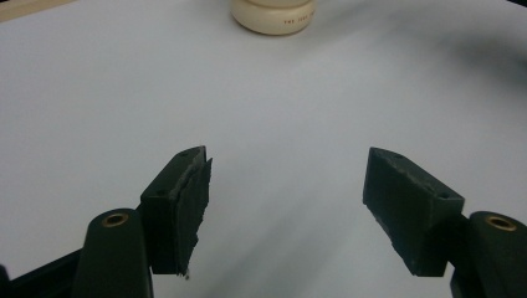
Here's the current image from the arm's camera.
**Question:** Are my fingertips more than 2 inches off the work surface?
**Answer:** yes

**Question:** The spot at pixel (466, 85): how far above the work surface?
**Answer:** 0.0 inches

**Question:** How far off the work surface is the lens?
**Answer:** 7.2 inches

